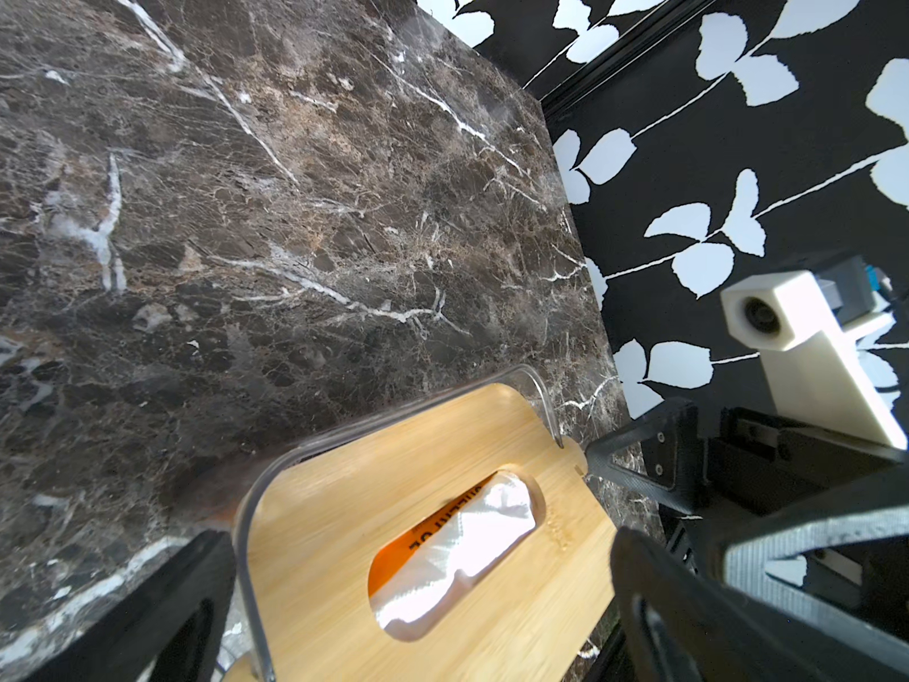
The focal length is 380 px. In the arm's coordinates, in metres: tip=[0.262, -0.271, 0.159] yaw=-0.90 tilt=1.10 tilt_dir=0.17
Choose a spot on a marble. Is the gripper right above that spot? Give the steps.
Marble: at (230, 223)
Where the gripper would land: (316, 539)
Gap right in the image ~ -0.030 m
Gap up in the image ~ 0.160 m
Image right, in the arm's axes = (cos(yaw), sin(yaw)) = (cos(-0.90), sin(-0.90)) = (0.622, -0.783)
Image up, in the arm's axes = (-sin(yaw), cos(yaw)) = (0.783, 0.622)
Move = gap right * image right + gap up * image up = -0.030 * (0.622, -0.783) + 0.160 * (0.783, 0.622) = (0.107, 0.123) m
Goal = tip + move = (0.262, -0.271) + (0.107, 0.123) = (0.369, -0.148) m
Length of the move = sqrt(0.107**2 + 0.123**2) = 0.163 m
Lined up (within 0.02 m)? 0.163 >= 0.02, so no
